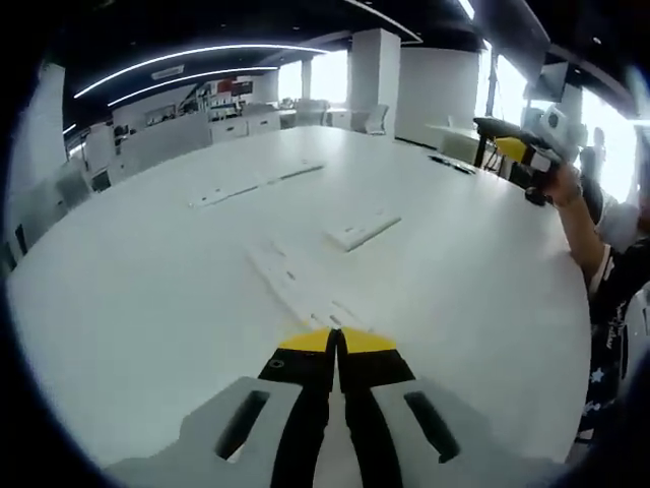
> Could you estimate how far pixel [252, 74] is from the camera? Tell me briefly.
That's 448.3 cm.
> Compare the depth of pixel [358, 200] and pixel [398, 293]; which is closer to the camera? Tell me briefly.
It looks like pixel [398, 293] is nearer.
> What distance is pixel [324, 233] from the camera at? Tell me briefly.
Roughly 25.5 cm.
